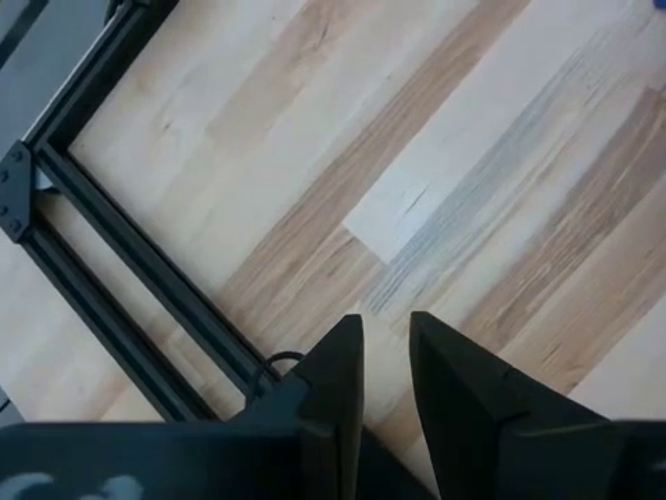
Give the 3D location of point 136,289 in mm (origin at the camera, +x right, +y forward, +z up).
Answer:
(-151, 349, -31)

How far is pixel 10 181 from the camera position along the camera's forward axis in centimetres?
36.5

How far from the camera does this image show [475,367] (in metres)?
0.075

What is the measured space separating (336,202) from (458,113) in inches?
3.95

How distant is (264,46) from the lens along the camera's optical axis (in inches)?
13.45

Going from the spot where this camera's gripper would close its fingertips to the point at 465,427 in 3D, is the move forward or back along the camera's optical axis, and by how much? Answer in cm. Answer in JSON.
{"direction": "back", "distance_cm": 4.1}

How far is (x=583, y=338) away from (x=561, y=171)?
0.102 metres

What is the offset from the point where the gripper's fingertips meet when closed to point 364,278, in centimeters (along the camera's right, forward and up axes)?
(0.9, 19.3, 0.1)

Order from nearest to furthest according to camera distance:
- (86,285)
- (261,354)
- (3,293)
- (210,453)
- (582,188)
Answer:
(210,453) < (582,188) < (261,354) < (86,285) < (3,293)

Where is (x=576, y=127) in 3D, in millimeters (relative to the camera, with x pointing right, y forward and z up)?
(152, 275, 76)

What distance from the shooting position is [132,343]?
1.063ft

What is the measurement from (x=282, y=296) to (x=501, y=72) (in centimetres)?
21.0

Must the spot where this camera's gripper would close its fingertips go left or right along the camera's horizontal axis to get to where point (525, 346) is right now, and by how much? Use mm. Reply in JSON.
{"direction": "right", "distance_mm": 105}

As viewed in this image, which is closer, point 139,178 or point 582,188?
point 582,188

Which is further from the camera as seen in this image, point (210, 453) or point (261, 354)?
point (261, 354)

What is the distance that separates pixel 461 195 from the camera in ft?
0.952

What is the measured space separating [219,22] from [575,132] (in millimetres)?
273

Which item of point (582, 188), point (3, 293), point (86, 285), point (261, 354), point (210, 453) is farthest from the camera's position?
point (3, 293)

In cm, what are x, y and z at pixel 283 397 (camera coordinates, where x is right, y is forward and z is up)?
(-0.7, 6.5, -2.1)

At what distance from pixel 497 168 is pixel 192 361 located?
0.251m

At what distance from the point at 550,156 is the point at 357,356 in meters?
0.250

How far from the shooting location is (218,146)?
34.4 cm

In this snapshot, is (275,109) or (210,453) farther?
(275,109)

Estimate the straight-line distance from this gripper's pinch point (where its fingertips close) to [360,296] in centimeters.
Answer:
19.3

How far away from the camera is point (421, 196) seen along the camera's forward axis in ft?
0.976

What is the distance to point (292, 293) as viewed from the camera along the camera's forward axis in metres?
0.316

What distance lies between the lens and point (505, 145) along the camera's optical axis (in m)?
0.286
